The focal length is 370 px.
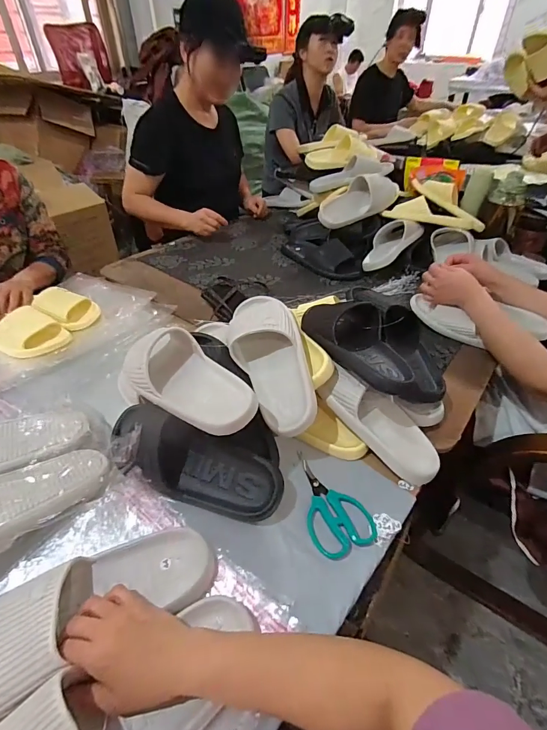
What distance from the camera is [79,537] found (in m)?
0.465

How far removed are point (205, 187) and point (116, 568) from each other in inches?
52.81

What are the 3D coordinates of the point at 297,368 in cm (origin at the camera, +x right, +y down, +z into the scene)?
(3.6, 0.6, 55.6)

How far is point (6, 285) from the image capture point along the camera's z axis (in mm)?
902

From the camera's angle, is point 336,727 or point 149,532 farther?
point 149,532

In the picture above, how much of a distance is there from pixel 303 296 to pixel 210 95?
731mm

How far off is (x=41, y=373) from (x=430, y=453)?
720 millimetres

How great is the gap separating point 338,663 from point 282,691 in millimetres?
59

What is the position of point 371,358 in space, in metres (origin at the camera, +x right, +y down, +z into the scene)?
(0.155, -0.010, 0.584)

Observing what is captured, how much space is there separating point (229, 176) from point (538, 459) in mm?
1343

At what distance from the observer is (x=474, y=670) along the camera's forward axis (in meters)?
0.962

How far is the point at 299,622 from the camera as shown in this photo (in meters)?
0.408

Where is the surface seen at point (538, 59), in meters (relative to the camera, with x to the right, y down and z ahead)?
(0.801, -0.922, 1.110)

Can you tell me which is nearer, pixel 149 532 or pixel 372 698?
pixel 372 698

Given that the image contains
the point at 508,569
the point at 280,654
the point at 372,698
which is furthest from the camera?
the point at 508,569

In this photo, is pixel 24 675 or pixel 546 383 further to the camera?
pixel 546 383

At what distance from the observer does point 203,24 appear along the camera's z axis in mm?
1028

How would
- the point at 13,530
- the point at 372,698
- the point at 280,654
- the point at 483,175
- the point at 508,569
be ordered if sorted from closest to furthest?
the point at 372,698 < the point at 280,654 < the point at 13,530 < the point at 508,569 < the point at 483,175

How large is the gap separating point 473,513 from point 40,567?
1148 mm

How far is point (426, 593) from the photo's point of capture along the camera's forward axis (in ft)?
3.643

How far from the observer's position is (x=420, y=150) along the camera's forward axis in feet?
4.359

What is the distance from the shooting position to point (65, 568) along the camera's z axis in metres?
0.397

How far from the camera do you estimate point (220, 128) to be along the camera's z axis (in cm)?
133.3
